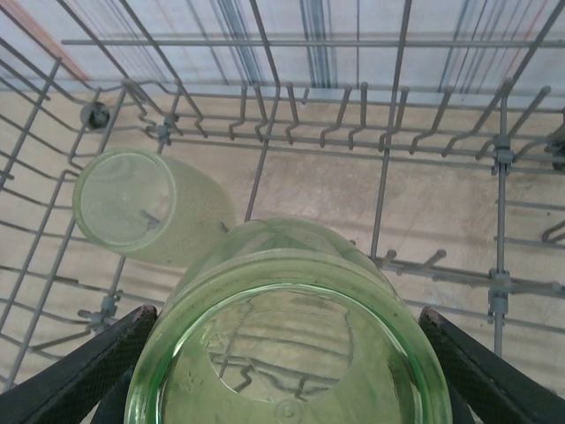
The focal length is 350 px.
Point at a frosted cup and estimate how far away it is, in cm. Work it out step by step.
Location: (144, 205)
Edges: (139, 260), (168, 157)
Apparent size = √((168 − 139)² + (260 − 157)²) = 107 px
Actual size ≈ 5.9 cm
Depth = focal length × actual size ÷ apparent size = 350 × 5.9 ÷ 107 = 19.3 cm
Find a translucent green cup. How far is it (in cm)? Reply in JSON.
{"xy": [283, 329], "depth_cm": 9.5}
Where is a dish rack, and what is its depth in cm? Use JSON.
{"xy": [267, 132], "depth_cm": 36.8}
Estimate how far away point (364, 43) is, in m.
0.322
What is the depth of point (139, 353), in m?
0.088
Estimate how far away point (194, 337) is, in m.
0.089
